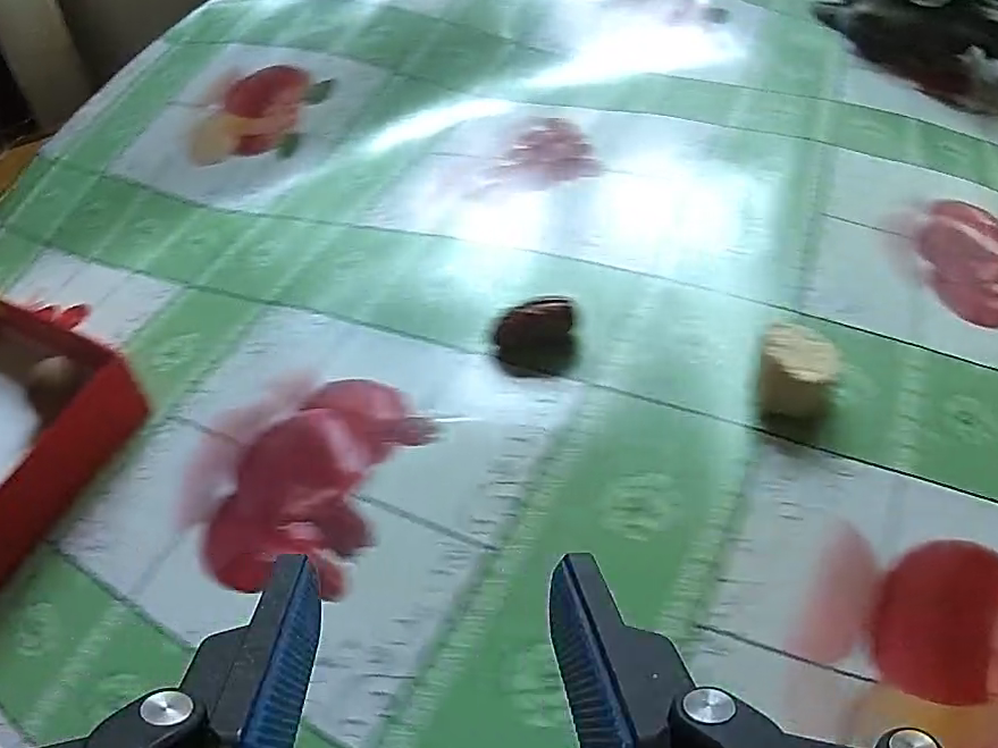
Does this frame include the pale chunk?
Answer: Yes.
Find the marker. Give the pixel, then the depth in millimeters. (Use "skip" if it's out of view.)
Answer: skip
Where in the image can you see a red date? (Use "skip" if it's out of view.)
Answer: (535,327)
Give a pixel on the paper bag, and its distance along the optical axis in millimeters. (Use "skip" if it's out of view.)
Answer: skip
